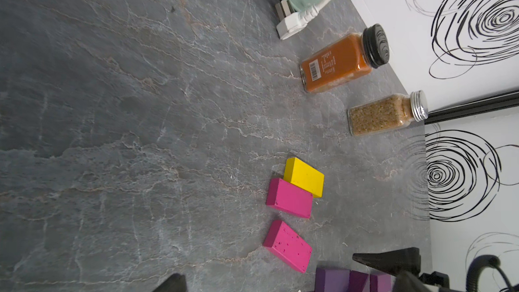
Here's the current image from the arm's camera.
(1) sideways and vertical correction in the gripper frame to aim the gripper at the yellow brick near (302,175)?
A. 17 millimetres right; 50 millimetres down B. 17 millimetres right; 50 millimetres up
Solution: A
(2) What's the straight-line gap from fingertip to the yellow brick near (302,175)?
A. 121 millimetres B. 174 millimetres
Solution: B
